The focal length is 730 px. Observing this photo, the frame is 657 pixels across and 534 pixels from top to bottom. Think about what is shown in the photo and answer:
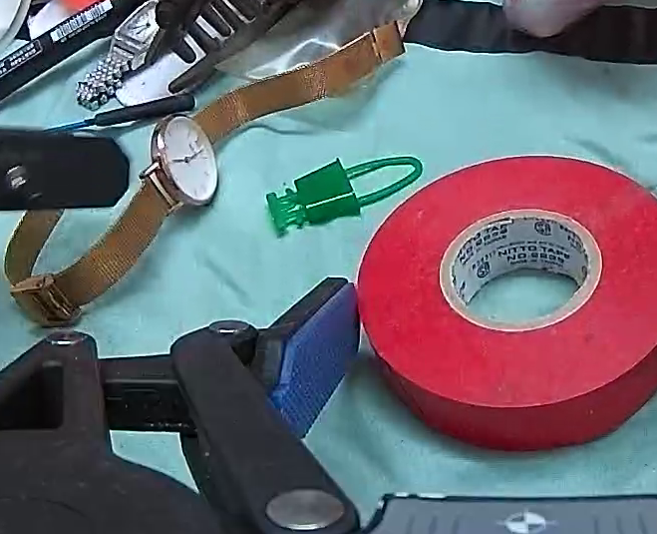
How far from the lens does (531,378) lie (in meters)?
0.13

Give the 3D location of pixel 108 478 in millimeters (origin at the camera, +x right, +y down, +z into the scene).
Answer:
(-22, 21, 68)

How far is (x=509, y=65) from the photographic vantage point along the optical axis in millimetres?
239

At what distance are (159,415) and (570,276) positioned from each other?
93 millimetres

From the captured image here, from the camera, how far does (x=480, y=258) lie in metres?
0.15

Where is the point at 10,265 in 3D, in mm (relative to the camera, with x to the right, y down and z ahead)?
(-99, 4, 217)

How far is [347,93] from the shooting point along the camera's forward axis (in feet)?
0.82

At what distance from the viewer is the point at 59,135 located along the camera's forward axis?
178mm

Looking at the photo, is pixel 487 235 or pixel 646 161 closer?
pixel 487 235

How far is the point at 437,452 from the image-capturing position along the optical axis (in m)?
0.15

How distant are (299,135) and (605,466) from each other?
0.483 ft

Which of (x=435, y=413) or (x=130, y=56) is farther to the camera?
(x=130, y=56)

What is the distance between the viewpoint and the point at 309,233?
8.32 inches

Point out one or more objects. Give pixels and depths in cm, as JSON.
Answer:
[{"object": "worktop", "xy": [605, 106], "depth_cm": 21.4}, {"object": "red tape", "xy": [522, 295], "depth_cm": 15.5}]

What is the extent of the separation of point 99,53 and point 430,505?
0.30 meters

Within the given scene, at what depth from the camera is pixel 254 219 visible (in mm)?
219

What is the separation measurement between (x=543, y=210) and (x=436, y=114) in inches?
3.61

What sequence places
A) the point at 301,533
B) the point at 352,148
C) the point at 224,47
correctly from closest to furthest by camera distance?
the point at 301,533
the point at 352,148
the point at 224,47
